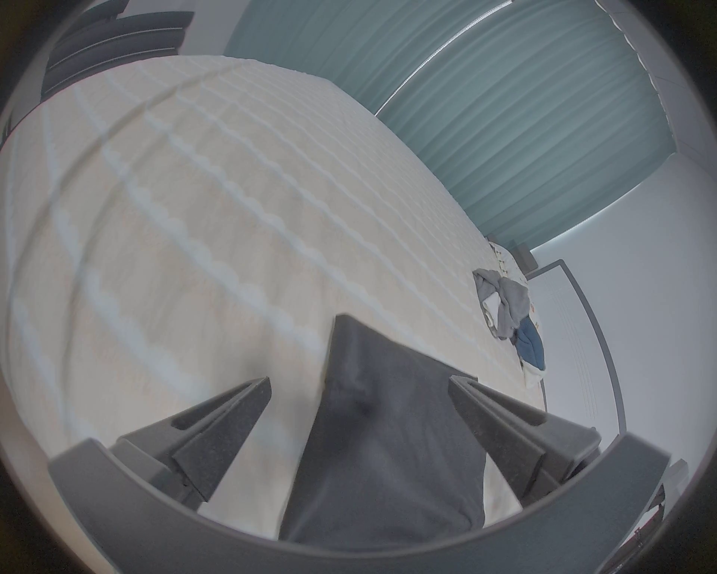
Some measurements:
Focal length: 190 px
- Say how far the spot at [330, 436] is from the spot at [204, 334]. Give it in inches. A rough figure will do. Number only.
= 5
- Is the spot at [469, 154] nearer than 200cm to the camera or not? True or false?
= true
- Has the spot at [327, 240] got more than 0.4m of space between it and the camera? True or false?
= false
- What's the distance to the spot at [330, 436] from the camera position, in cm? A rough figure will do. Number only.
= 12
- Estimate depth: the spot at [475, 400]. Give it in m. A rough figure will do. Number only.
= 0.07
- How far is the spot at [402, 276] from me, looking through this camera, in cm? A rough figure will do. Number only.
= 28
